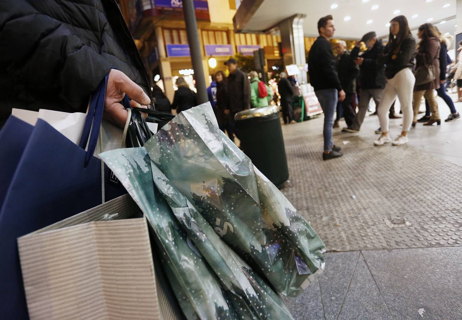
Which thing is bigger actually, the jacket sleeve located at [330, 66] or the green trash bin?

The green trash bin.

Looking at the green trash bin, how wide is it, in meters? No need to be exact.

Approx. 0.4 m.

Is the jacket sleeve located at [330, 66] small enough across to fit a 0.09 m opening? Write 1 for yes and 0 for no.

0

Need the metal trash bin lid's length. Answer in meters. No need to be exact.

Approx. 0.4 m.

